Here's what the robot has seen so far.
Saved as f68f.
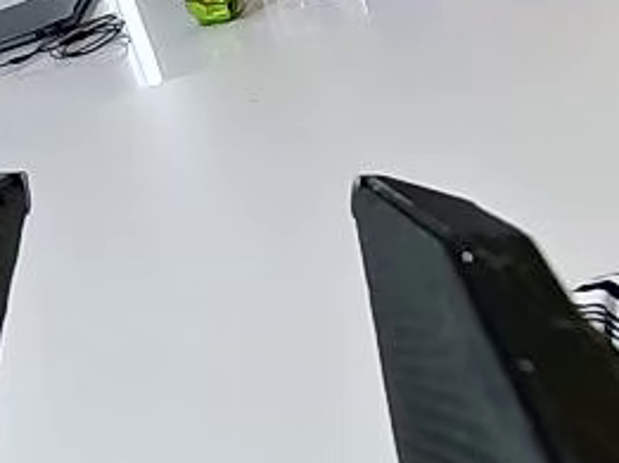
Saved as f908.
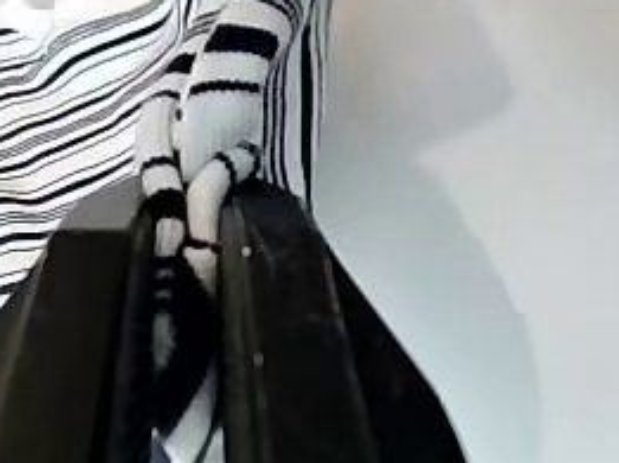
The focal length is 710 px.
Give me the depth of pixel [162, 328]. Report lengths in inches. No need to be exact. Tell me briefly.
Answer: The distance between the lens and pixel [162, 328] is 3 inches.
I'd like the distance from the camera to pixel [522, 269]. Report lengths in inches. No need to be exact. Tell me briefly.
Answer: The depth at pixel [522, 269] is 7 inches.
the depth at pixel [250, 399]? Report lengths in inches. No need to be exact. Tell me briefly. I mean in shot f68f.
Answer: Along the camera's viewing axis, pixel [250, 399] is 10 inches out.
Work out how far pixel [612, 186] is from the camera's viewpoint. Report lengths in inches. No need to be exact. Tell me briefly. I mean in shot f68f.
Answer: Along the camera's viewing axis, pixel [612, 186] is 12 inches out.
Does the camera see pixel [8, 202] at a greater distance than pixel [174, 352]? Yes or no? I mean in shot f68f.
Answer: No
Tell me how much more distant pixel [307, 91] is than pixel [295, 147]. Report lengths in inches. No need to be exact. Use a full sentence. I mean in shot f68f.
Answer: Pixel [307, 91] sits deeper in the scene than pixel [295, 147], by 3 inches.
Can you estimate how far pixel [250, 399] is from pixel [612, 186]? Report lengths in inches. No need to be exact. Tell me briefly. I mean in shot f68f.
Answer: The distance from pixel [612, 186] to pixel [250, 399] is 7 inches.
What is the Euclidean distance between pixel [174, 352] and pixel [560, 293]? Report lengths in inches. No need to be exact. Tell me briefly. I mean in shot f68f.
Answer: The distance from pixel [174, 352] to pixel [560, 293] is 9 inches.
